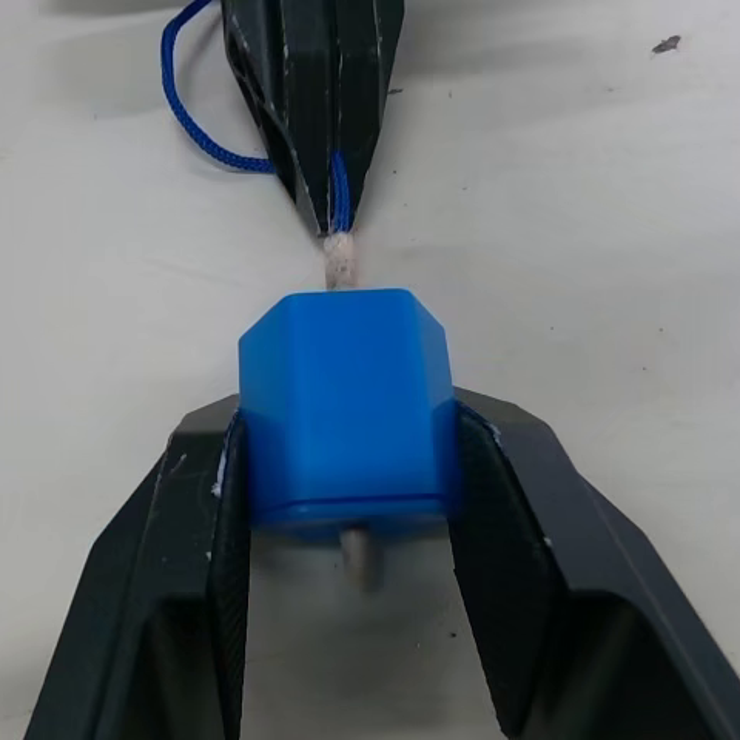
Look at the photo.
Tell me the width of the blue block in the real world. Report lengths in cm.
Around 3.0 cm
Guess how far the blue block is from the lens. Report lengths in cm.
Around 7.7 cm
